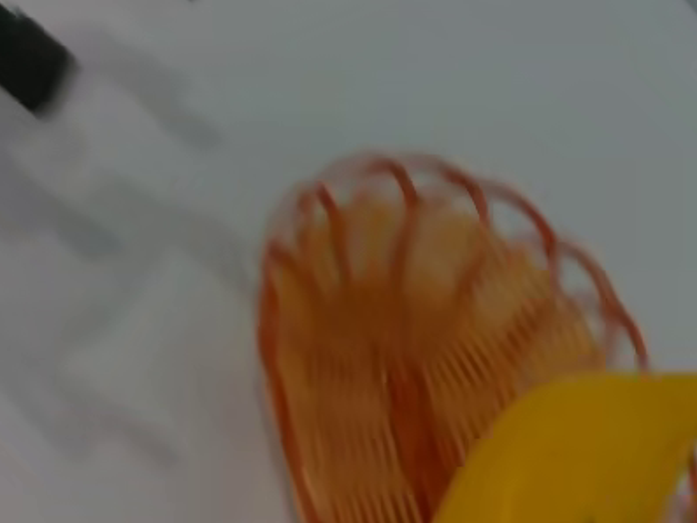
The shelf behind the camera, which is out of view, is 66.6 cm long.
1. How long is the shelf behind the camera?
The shelf behind the camera is 66.6 cm long.
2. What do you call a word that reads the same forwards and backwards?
A palindrome
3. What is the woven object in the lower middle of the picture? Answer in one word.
Basket
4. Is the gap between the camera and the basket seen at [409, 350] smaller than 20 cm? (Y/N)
N
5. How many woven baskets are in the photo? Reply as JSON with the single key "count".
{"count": 1}
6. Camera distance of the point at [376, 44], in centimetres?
Around 43.9 cm
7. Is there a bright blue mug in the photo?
No, there is no bright blue mug in the photo.
